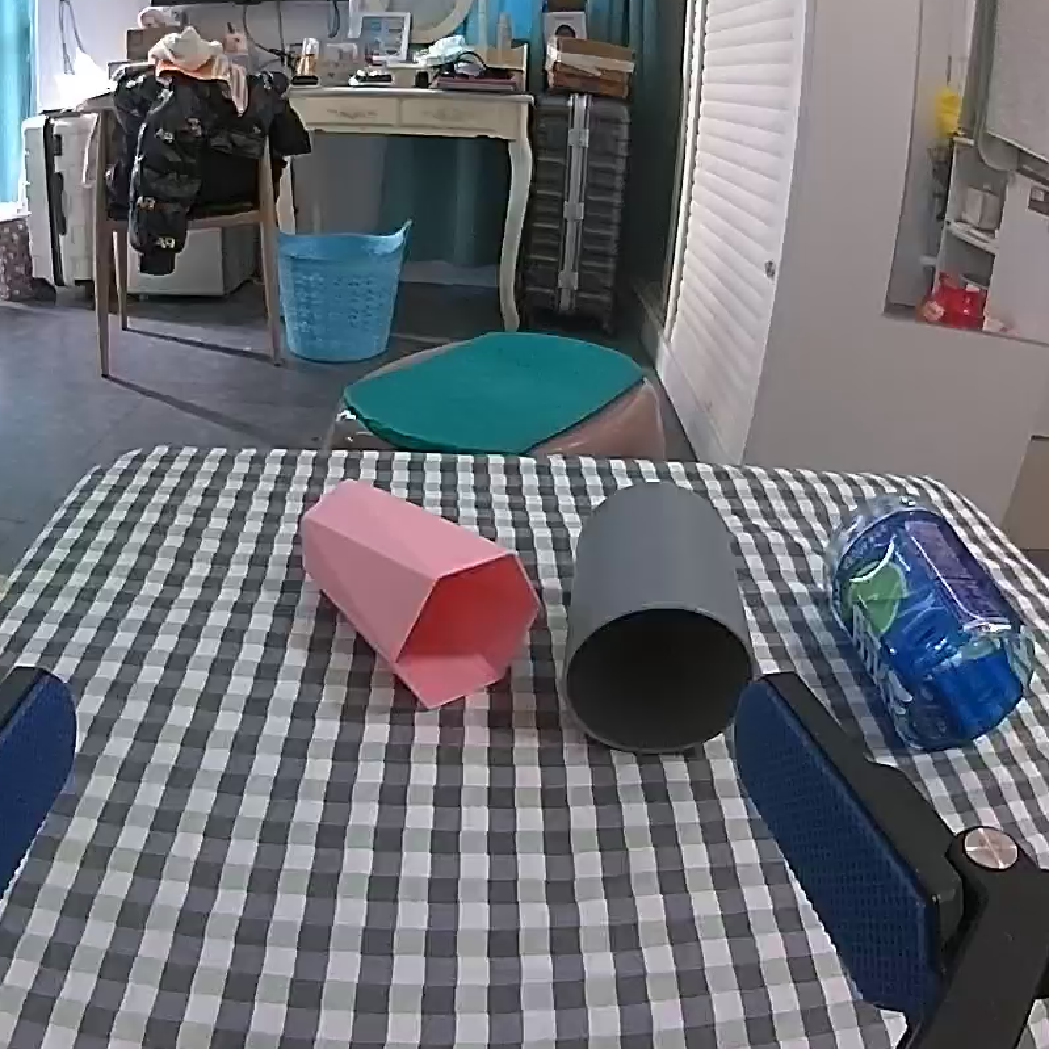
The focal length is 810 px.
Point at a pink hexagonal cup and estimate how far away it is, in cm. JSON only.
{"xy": [414, 592], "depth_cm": 28.9}
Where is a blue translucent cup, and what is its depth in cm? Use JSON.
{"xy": [932, 621], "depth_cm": 27.1}
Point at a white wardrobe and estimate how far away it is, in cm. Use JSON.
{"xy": [762, 9], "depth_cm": 123.4}
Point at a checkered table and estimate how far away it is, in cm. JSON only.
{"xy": [378, 927], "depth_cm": 21.6}
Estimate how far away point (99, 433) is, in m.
1.70
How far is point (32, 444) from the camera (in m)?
1.63
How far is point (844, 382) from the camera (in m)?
1.21
